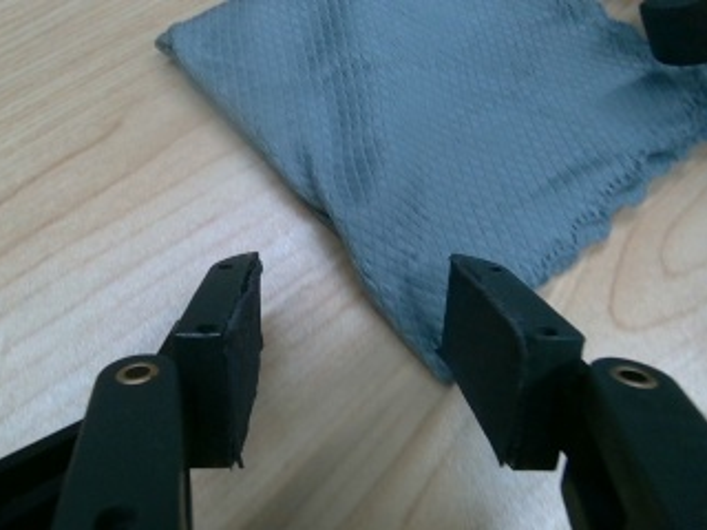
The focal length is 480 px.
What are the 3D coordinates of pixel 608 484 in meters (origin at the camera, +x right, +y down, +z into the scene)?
(0.032, 0.028, 0.064)

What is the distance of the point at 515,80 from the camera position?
0.148 meters

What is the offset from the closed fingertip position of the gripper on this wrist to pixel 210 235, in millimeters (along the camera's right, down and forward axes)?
(-35, -15, 6)

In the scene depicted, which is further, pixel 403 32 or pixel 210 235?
pixel 403 32

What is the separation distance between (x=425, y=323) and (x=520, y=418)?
0.106 ft

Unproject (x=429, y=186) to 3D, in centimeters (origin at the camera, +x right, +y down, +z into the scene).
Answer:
(1.7, -1.8, 11.4)

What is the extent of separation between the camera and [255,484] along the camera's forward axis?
0.098m

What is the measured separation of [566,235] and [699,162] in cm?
5.5

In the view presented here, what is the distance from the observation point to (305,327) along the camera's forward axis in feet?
0.370

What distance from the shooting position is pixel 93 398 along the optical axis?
0.059 m

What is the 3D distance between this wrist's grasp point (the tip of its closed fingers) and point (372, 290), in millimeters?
9

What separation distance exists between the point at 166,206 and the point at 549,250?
0.095 metres

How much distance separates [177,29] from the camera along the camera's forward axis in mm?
138

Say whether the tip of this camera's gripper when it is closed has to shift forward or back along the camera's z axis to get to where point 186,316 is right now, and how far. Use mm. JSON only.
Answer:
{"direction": "back", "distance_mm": 42}

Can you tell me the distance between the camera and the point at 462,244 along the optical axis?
0.107 meters

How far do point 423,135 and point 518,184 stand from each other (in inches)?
1.12

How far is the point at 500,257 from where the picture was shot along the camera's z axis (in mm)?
107

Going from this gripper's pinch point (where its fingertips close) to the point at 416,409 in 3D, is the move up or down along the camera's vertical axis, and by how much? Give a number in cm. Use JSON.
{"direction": "down", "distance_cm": 2.4}

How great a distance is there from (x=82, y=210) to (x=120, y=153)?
0.020 meters

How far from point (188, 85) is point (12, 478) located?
0.381 feet

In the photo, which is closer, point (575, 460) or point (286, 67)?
point (575, 460)

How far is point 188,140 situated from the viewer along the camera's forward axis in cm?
13.1

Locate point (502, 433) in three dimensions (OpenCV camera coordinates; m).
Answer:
(0.023, 0.026, 0.076)

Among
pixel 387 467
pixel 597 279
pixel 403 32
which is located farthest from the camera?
pixel 403 32

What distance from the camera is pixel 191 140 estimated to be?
0.431ft

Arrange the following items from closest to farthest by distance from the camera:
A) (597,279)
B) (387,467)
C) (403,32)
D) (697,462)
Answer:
1. (697,462)
2. (387,467)
3. (597,279)
4. (403,32)

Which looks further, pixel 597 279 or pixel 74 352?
pixel 597 279
